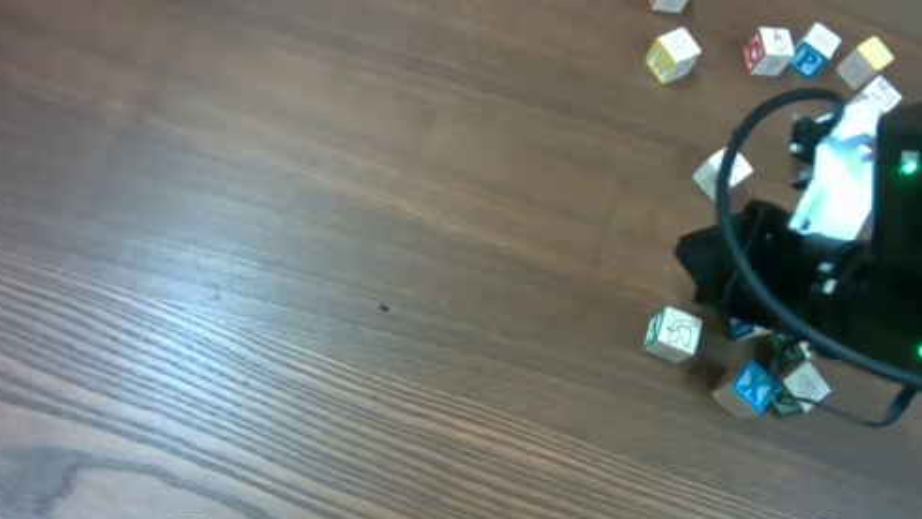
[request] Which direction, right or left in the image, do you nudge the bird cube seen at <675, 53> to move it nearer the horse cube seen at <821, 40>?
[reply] Right
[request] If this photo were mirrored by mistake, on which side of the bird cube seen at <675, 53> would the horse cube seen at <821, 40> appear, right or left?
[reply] Left
